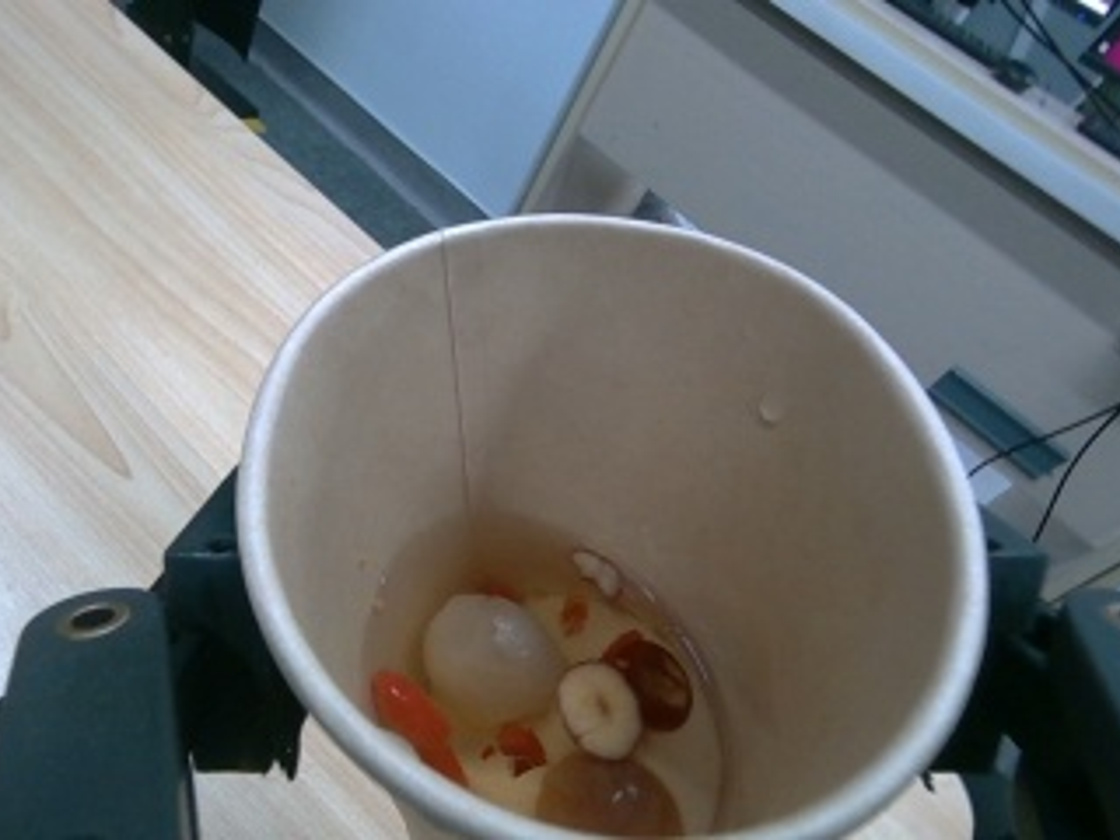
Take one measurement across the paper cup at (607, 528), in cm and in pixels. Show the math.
Actual size ≈ 6.7 cm
Endpoints: (239, 528), (978, 528)
Apparent size = 978 − 239 = 739 px
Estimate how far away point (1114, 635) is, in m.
0.062
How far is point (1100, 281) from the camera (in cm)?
105.6
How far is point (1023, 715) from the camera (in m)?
0.069
